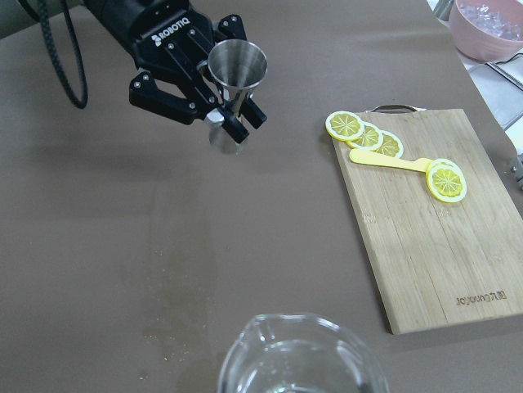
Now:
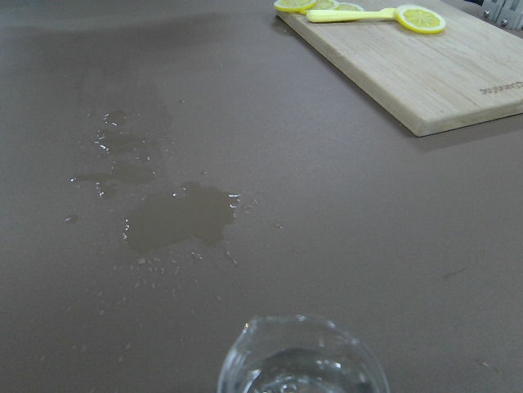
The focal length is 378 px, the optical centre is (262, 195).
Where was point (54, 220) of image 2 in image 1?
[132, 374]
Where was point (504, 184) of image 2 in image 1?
out of view
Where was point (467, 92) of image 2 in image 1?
[445, 300]
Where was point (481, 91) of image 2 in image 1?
[457, 300]
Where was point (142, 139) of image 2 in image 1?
[194, 294]
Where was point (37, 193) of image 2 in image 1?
[121, 343]
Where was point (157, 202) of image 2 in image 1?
[199, 369]
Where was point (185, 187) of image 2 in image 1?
[218, 358]
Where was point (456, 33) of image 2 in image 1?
[471, 203]
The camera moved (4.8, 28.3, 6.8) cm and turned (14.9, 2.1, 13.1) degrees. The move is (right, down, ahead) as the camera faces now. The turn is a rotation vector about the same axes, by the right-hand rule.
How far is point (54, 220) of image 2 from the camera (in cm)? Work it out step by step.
Same point in image 1: (132, 374)
Lens distortion: small
With the camera's turn undone = (132, 374) rotated by (-14.9, -2.1, -13.1) degrees = (155, 552)
Disparity in y = 552 - 220 = 332 px
Pixels from centre = 552 - 195 = 357 px
Depth = (focal length * move down - pixels from centre * move ahead) / disparity = (378 * 28.3 - 357 * 6.8) / 332 = (10697.4 - 2427.6) / 332 = 8269.8 / 332 = 24.9 cm
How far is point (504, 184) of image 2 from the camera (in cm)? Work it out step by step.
Same point in image 1: out of view, so can't triangulate
Depth ≈ 28.7 cm
